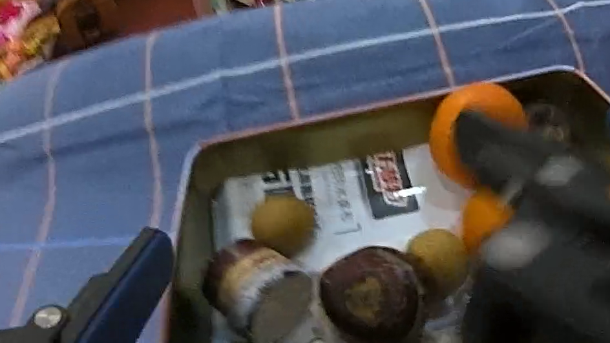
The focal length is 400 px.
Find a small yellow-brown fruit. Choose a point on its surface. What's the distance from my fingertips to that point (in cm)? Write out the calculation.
Where the fingertips would meet: pixel (334, 222), depth ≈ 13.1 cm
Small yellow-brown fruit: pixel (283, 221), depth ≈ 16.2 cm
Ahead = object depth - fingertip depth = 16.2 - 13.1 = 3.1 cm
Right of the fingertips ≈ -2.1 cm
Down from the fingertips ≈ 0.8 cm
Straight-line distance = √(ahead² + right² + down²) = √(3.1² + (-2.1)² + 0.8²) = 3.8 cm
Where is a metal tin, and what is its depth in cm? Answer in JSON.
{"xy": [191, 194], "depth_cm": 16.2}
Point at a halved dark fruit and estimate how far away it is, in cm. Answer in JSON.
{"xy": [371, 297], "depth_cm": 12.7}
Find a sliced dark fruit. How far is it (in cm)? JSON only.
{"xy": [258, 301], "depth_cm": 12.5}
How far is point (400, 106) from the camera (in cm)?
18.5
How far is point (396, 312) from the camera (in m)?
0.12
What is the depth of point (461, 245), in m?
0.14
